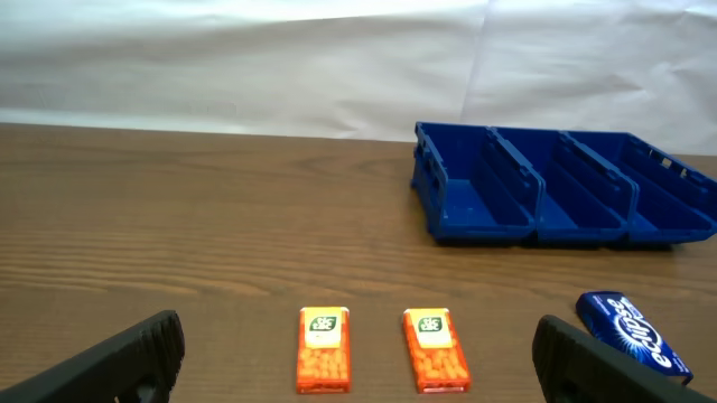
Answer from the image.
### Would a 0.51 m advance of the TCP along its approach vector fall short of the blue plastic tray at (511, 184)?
nope

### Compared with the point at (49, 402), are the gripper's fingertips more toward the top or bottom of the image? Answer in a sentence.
The gripper's fingertips are nearer the top of the image than the point at (49, 402).

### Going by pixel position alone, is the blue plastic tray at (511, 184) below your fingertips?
Nope.

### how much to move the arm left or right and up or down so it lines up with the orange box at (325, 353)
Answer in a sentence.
It needs 0.025 m to the left and 0.136 m down.

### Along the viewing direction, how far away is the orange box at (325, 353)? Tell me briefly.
Around 0.257 m.

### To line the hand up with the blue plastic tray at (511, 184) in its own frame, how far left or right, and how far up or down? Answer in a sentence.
To line the gripper up with the blue plastic tray at (511, 184) in its own frame, it should move 0.156 m to the right and 0.084 m down.

